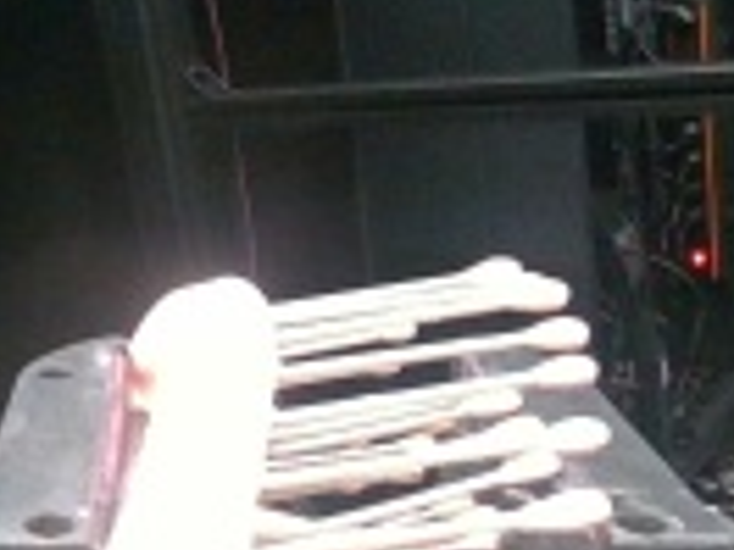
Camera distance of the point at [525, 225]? approximately 1.53 meters
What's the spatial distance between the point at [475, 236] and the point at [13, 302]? approximately 0.58 meters
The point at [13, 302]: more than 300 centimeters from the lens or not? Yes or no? no
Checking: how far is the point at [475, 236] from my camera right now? approximately 1.56 meters
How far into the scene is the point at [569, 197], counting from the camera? approximately 1.50 meters
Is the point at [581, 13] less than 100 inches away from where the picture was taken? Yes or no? yes
